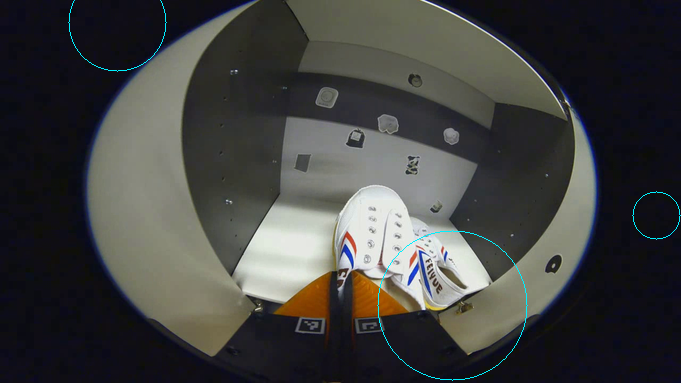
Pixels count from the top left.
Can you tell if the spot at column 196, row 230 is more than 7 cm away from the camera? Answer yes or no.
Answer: yes
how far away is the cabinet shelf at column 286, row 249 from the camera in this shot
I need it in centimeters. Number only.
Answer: 24.7
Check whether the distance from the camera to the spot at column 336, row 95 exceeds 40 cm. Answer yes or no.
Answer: no
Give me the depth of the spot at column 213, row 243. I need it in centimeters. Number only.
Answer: 14.1
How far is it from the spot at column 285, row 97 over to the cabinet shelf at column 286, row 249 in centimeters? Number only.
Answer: 31.6
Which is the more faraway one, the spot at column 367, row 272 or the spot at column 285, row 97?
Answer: spot at column 285, row 97
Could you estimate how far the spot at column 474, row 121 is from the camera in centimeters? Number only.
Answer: 29.5
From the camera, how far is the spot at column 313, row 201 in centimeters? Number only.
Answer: 40.6
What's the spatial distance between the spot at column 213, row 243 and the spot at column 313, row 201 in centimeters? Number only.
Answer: 27.7
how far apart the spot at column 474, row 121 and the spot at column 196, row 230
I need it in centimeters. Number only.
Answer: 55.7
